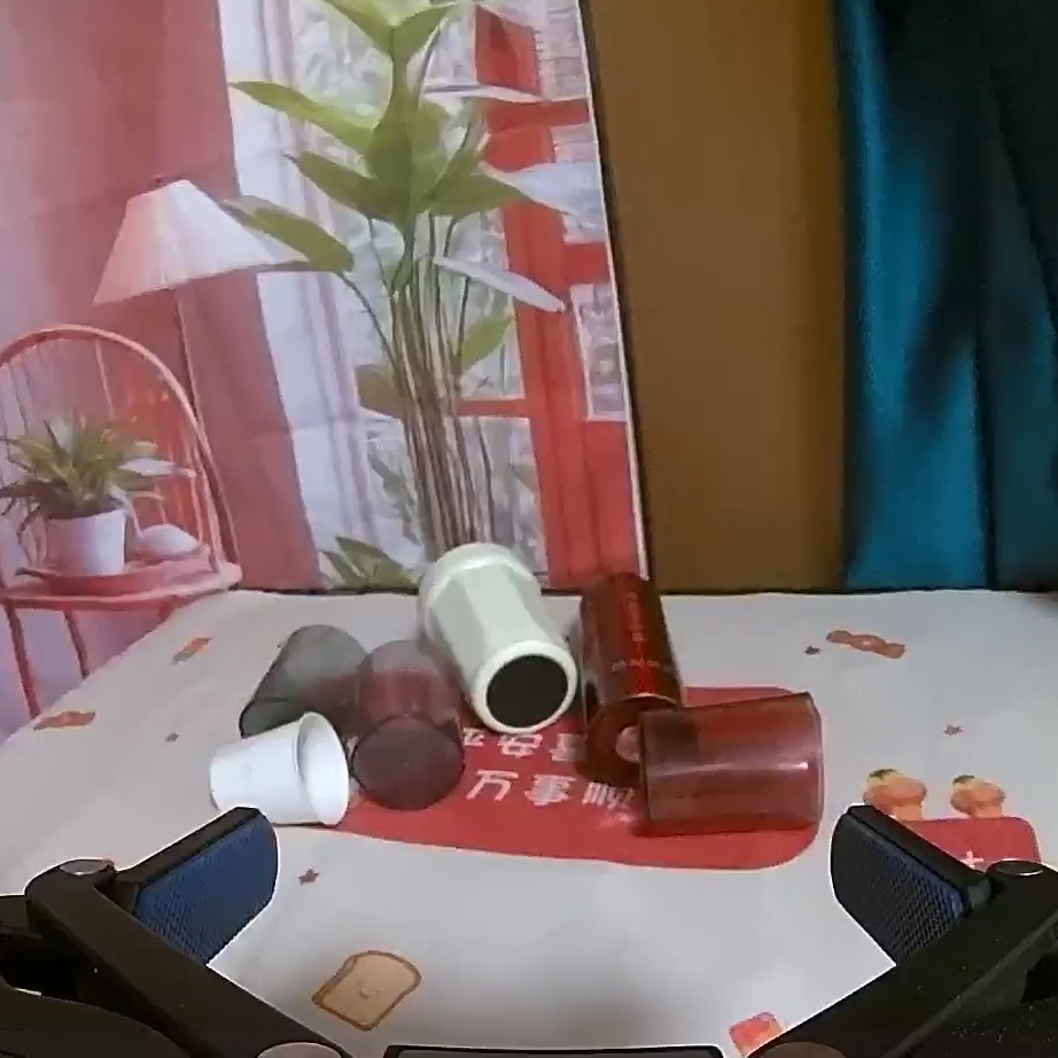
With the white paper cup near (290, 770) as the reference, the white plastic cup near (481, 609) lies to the right in the picture.
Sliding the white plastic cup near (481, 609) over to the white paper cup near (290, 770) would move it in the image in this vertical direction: down.
